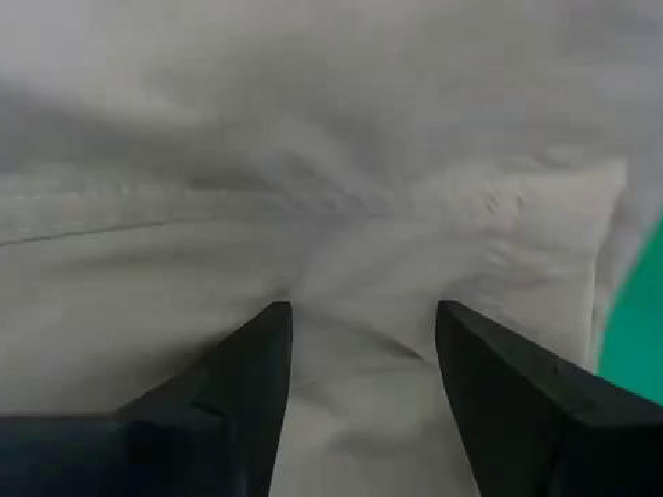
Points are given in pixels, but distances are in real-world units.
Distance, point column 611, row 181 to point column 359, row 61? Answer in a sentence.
Point column 611, row 181 and point column 359, row 61 sit about 7.8 centimetres from each other.
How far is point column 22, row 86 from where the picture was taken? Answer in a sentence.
Point column 22, row 86 appears at a camera distance of 9.4 centimetres.
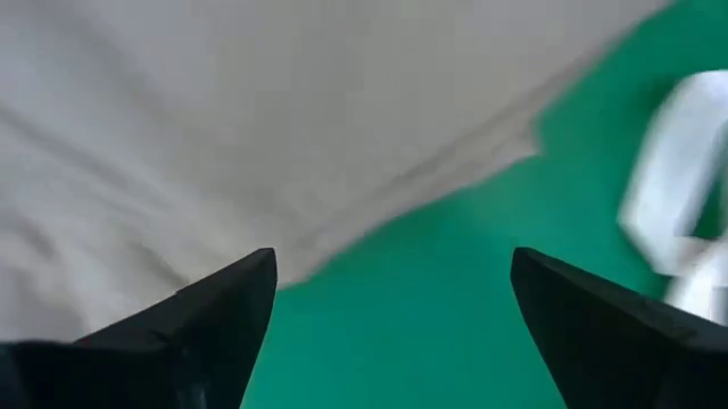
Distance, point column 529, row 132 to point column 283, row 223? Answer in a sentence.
Point column 529, row 132 and point column 283, row 223 sit about 13.3 centimetres from each other.
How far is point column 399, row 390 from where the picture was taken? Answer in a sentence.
Point column 399, row 390 appears at a camera distance of 22.6 centimetres.
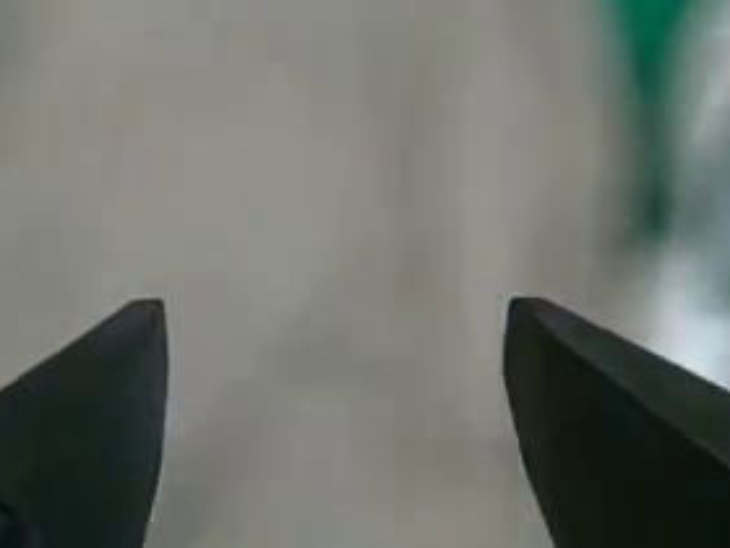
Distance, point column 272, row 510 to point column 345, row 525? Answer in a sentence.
Point column 272, row 510 and point column 345, row 525 sit about 2.2 centimetres from each other.
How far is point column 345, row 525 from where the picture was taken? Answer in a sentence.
Point column 345, row 525 appears at a camera distance of 24.4 centimetres.
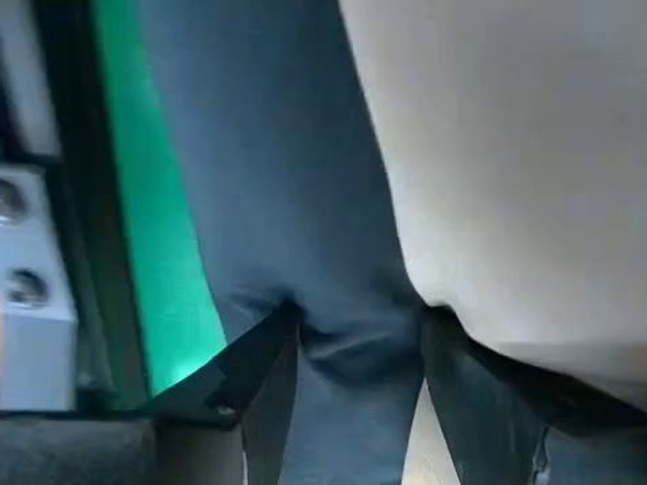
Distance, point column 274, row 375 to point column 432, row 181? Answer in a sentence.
Point column 274, row 375 and point column 432, row 181 sit about 5.3 centimetres from each other.
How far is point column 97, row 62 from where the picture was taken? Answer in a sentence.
Point column 97, row 62 appears at a camera distance of 9.2 centimetres.
